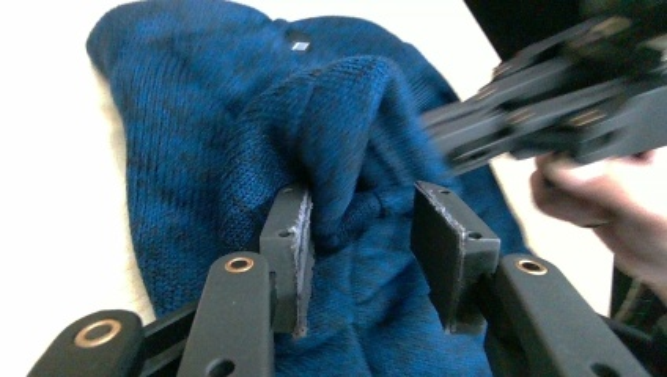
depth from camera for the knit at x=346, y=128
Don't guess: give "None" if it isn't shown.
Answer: 0.090 m
